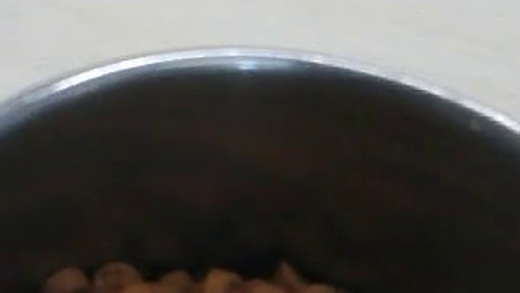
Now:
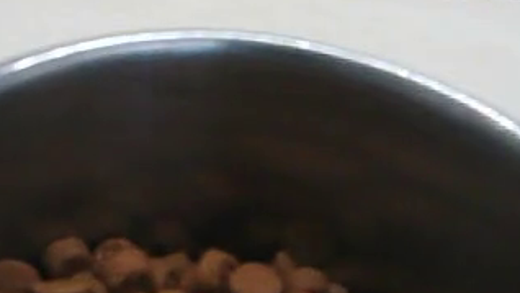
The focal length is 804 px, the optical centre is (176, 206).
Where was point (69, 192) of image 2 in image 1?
moved
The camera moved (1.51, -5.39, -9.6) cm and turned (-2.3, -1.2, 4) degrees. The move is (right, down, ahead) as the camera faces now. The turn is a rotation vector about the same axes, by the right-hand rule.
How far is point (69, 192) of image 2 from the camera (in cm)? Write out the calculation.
Match in image 1: it moved, so can't triangulate
Depth ≈ 11.5 cm
